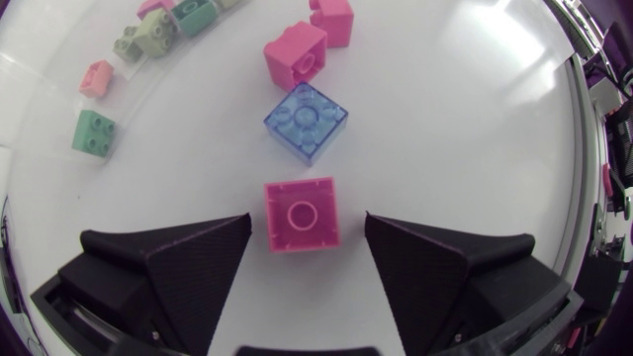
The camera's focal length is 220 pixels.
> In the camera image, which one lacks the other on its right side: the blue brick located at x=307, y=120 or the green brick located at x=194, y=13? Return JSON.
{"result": "the blue brick"}
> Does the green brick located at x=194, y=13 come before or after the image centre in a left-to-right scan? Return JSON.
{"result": "before"}
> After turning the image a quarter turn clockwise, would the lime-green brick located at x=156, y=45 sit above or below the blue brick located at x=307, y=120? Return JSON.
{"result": "above"}
